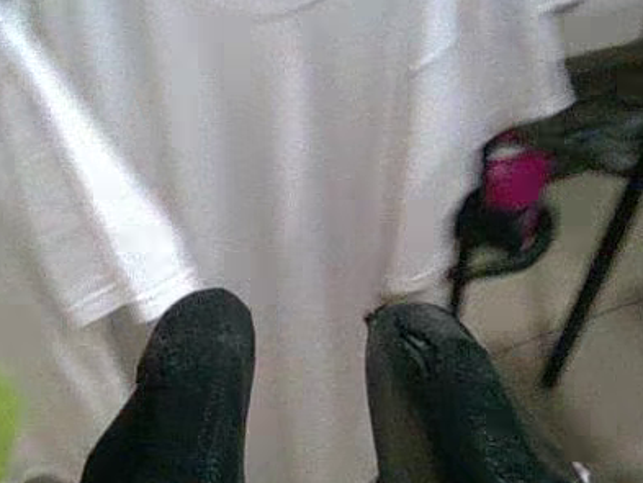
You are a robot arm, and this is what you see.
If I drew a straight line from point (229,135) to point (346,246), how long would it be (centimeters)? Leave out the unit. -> 14.2
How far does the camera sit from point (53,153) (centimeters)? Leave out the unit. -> 35.9
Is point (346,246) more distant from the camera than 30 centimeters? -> Yes
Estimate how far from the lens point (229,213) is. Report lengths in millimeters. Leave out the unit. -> 591
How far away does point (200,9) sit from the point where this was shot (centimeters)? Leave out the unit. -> 49.3
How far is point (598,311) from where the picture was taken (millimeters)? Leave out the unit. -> 1135
